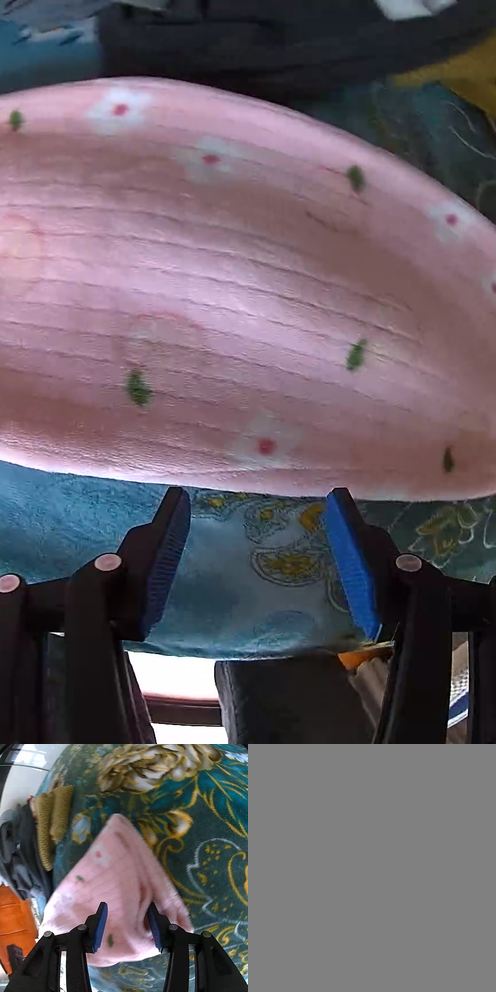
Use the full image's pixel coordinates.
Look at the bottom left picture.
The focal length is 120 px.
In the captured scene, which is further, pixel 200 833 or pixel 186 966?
pixel 200 833

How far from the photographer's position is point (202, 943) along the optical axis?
53 millimetres

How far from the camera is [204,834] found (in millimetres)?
87

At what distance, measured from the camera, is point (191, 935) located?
2.53 inches

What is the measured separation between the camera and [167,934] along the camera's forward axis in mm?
70

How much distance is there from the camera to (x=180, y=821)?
0.100 metres

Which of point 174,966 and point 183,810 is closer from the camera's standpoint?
point 174,966

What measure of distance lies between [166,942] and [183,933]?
0.013 m

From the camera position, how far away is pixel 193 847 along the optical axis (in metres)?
0.095

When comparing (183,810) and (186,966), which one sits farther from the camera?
(183,810)

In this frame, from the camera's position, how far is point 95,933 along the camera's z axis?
0.074 metres

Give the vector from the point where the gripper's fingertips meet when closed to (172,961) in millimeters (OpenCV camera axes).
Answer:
(22, 7, -83)

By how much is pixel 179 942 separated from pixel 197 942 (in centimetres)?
1.7

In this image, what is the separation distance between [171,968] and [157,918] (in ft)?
0.159

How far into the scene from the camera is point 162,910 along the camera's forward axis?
10.6 cm

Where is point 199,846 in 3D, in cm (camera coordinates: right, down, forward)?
(6.9, -2.1, 9.1)

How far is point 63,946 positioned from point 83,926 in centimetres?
2.3

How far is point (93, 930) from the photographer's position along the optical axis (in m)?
0.076

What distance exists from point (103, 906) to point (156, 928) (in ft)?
0.175

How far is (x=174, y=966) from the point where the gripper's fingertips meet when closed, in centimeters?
9.0

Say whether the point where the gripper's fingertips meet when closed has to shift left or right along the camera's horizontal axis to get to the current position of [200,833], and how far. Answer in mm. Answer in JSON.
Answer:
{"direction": "right", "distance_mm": 67}

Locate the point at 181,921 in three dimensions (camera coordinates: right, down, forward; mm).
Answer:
(57, 52, 97)

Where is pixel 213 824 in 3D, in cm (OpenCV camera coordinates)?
(8.2, -4.2, 8.0)

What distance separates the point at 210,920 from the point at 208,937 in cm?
4.1
